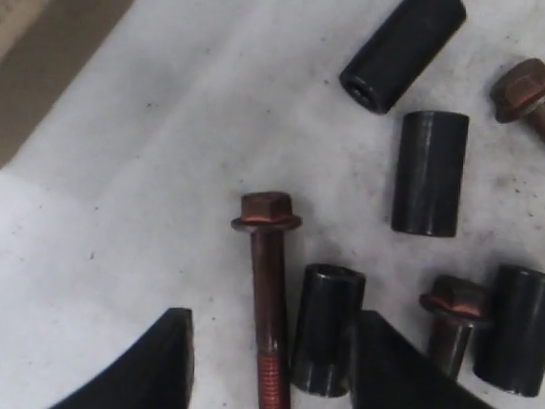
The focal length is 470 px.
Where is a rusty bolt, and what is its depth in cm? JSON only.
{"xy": [269, 276], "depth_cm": 13.5}
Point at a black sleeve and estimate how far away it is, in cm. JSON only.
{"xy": [328, 329], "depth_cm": 13.1}
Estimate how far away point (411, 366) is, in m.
0.089
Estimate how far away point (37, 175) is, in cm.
14.5
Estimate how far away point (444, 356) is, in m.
0.135
